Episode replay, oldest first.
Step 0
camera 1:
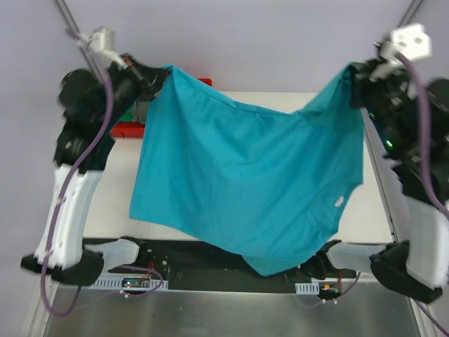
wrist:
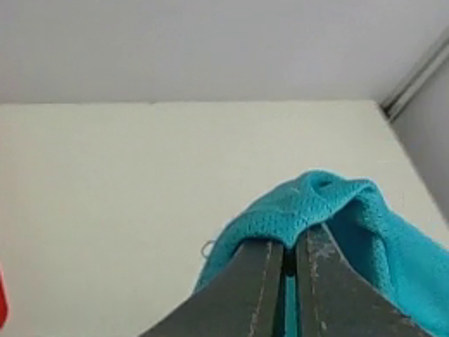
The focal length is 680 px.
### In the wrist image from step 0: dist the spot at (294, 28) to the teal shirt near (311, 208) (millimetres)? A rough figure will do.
As the crow flies, the spot at (294, 28) to the teal shirt near (311, 208) is 771 millimeters.

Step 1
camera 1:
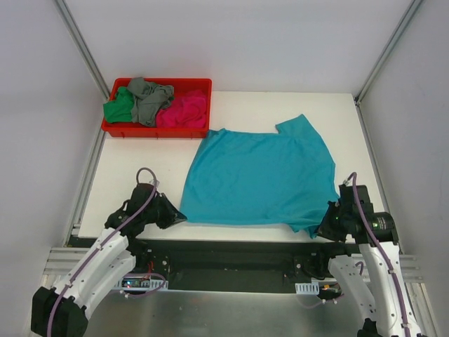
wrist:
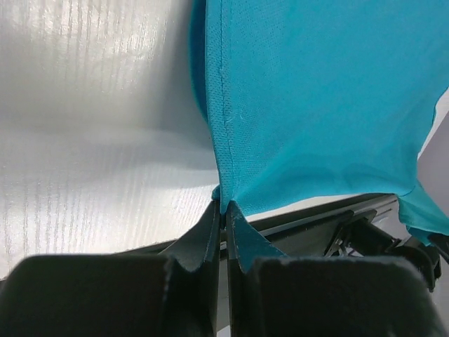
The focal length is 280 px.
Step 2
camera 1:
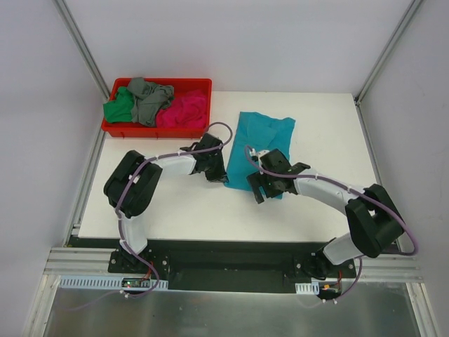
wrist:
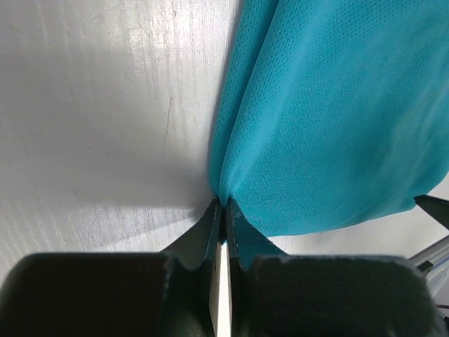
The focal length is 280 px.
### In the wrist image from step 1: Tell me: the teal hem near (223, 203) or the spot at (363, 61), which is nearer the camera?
Comparing the teal hem near (223, 203) and the spot at (363, 61), the smaller distance from the camera belongs to the teal hem near (223, 203).

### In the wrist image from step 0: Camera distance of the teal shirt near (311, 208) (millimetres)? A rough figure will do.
The distance between the camera and the teal shirt near (311, 208) comes out to 134 millimeters.

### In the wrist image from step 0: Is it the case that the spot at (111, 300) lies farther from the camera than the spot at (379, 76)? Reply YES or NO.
NO

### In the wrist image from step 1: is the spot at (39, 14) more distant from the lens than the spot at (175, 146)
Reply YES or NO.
NO

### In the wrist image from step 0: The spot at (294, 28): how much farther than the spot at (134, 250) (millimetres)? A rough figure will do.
From the camera, the spot at (294, 28) is more distant than the spot at (134, 250) by 134 millimeters.

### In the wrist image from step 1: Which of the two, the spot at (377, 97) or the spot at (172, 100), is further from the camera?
Ranking the spot at (377, 97) and the spot at (172, 100) by depth, the farther comes out as the spot at (377, 97).

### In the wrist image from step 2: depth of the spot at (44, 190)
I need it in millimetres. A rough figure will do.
The range from the camera to the spot at (44, 190) is 108 millimeters.

